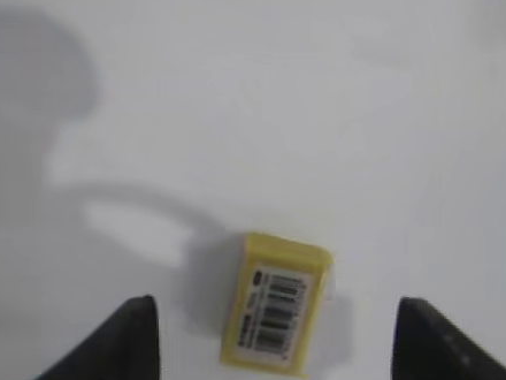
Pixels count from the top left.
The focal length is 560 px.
> Along the approach direction, how far is the yellow eraser past the fingertips?
Around 0.021m
